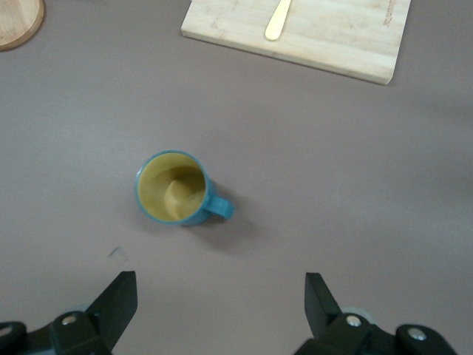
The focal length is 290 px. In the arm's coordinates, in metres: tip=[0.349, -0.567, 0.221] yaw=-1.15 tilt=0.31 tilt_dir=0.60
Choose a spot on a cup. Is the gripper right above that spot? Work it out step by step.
Cup: at (174, 190)
Going straight down, the gripper lands at: (241, 263)
Offset right in the picture ≈ -0.093 m
Offset up in the picture ≈ 0.100 m
Picture right, in the arm's axes = (cos(yaw), sin(yaw)) = (cos(-1.15), sin(-1.15)) = (0.408, -0.913)
Picture up, in the arm's axes = (-sin(yaw), cos(yaw)) = (0.913, 0.408)
Move = offset right × picture right + offset up × picture up = -0.093 × (0.408, -0.913) + 0.100 × (0.913, 0.408) = (0.053, 0.126) m
New position = tip + move = (0.349, -0.567) + (0.053, 0.126) = (0.402, -0.441) m
Distance to move = √(0.053² + 0.126²) = 0.137 m
Lined up (within 0.02 m)? 0.137 ≥ 0.02, so no
